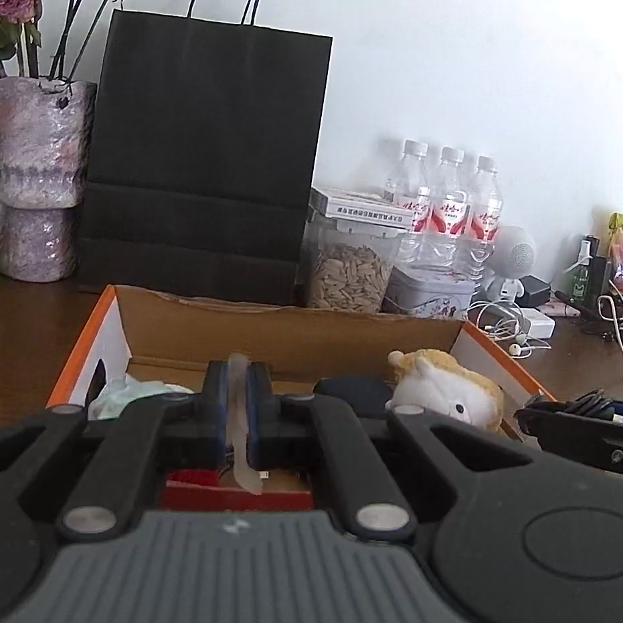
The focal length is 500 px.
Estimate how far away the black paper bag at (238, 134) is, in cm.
55.8
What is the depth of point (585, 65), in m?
0.666
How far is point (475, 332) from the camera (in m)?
0.414
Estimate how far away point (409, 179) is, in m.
0.669
